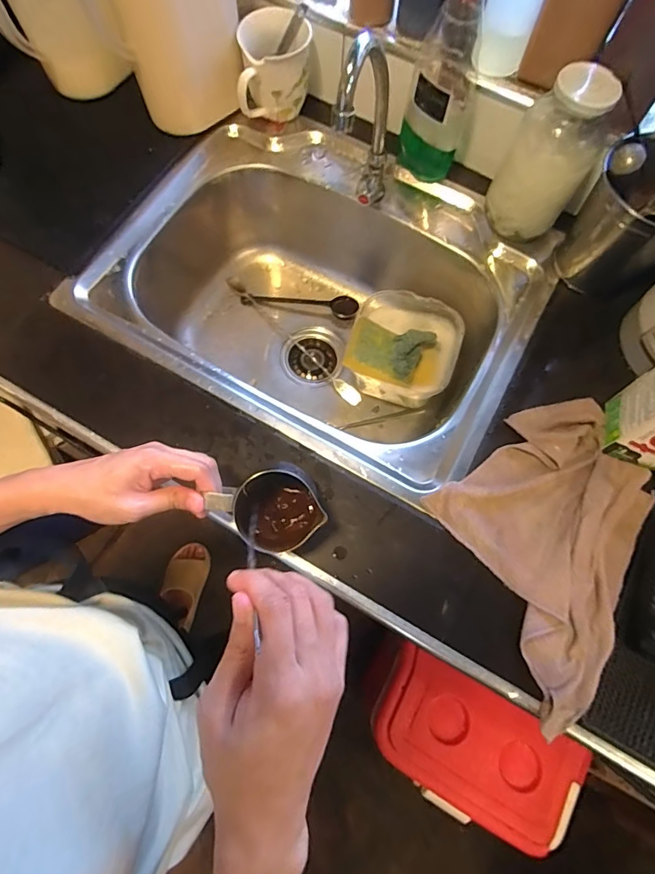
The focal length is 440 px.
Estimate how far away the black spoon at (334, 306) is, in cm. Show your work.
Opposite edges: (242, 303), (359, 309)
Actual span across the line of sight ≈ 20.1 cm
Span in pixels = √((359 - 242)² + (309 - 303)²) = 117 px
Depth = focal length · actual span / span in pixels = 440 · 20.1 / 117 = 75.6 cm
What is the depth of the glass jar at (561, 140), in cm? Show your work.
Opposite edges: (602, 66), (503, 238)
Actual span across the line of sight ≈ 23.9 cm
Span in pixels = √((602 - 503)² + (238 - 66)²) = 198 px
Depth = focal length · actual span / span in pixels = 440 · 23.9 / 198 = 53.1 cm
